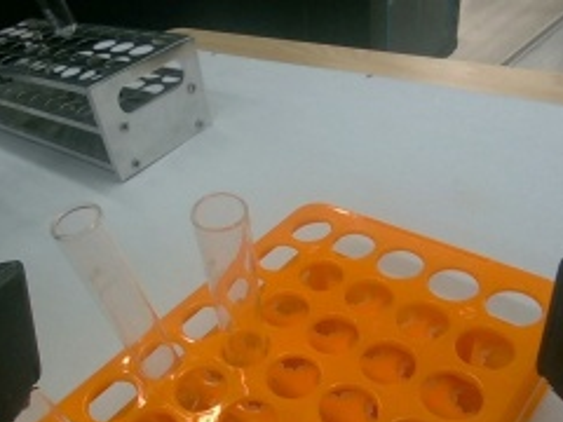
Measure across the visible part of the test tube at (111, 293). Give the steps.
True size: about 1.3 cm
Edges: (98, 301), (135, 281)
Apparent size = sqrt((135 - 98)^2 + (301 - 281)^2) = 42 px
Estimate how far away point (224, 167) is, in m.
0.38
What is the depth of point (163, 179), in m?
0.38
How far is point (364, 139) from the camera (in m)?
0.38
